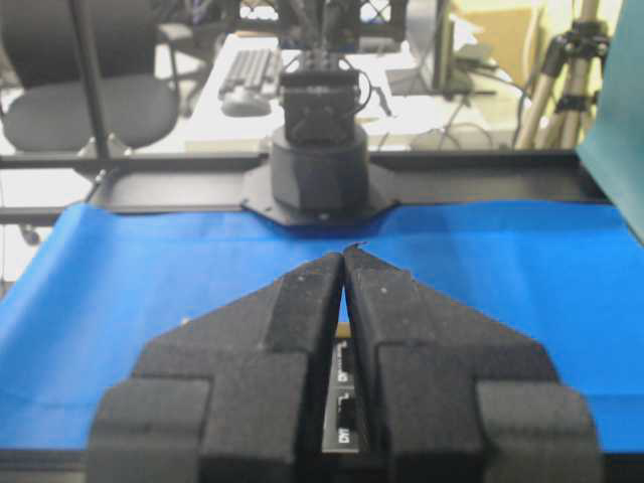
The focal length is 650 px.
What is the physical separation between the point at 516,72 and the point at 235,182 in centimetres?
194.6

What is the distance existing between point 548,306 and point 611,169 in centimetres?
24.2

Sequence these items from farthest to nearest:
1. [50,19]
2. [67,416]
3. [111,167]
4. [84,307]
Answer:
[50,19], [111,167], [84,307], [67,416]

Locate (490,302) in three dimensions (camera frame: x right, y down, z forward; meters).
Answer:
(0.154, 0.046, 0.584)

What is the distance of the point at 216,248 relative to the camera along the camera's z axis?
673 millimetres

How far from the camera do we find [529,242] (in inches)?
26.47

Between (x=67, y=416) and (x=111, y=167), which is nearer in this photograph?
(x=67, y=416)

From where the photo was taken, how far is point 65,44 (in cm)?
196.9

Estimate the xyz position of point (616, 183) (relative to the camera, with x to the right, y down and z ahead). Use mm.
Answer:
(328, -74, 720)

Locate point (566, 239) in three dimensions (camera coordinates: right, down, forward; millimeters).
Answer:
(256, -11, 676)

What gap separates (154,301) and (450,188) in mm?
382

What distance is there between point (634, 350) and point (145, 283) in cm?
43.2

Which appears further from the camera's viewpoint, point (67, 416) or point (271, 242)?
point (271, 242)

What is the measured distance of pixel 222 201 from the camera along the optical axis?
76.1 centimetres

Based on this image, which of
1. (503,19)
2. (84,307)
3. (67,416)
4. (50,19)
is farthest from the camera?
(503,19)

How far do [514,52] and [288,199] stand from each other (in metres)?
1.973

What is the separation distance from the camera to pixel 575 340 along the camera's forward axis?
1.762 ft

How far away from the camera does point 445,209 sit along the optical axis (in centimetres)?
72.7

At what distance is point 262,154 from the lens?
0.843m

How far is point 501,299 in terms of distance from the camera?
58.9 cm

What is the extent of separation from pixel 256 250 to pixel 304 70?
18.6cm

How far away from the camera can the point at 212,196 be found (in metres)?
0.772

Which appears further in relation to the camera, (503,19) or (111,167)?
(503,19)
